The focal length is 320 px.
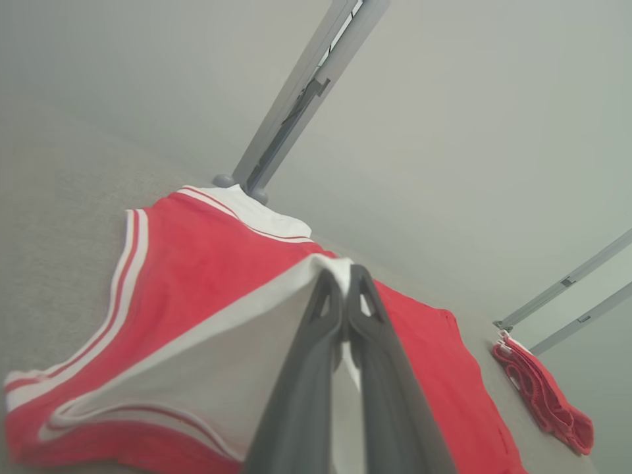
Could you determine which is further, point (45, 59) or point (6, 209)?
point (45, 59)

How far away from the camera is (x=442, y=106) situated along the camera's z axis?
2.053ft

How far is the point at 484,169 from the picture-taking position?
0.72m

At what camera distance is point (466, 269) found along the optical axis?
36.81 inches

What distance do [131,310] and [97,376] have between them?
0.05 m

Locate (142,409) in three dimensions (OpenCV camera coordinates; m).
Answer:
(-0.077, 0.077, 0.152)

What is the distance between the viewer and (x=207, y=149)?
636mm

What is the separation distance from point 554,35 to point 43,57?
2.866 feet

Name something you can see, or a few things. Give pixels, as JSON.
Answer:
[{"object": "white cloth", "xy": [245, 368]}]

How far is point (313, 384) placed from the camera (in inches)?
2.56

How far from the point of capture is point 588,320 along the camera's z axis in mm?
936

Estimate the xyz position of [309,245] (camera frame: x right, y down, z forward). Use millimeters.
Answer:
(-8, 10, 382)

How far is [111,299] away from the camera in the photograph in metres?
0.21

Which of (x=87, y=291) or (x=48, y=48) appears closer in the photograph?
(x=87, y=291)

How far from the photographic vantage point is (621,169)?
0.76 metres

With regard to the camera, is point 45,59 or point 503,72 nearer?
point 45,59

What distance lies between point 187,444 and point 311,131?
1.862ft

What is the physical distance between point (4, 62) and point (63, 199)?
1.552ft
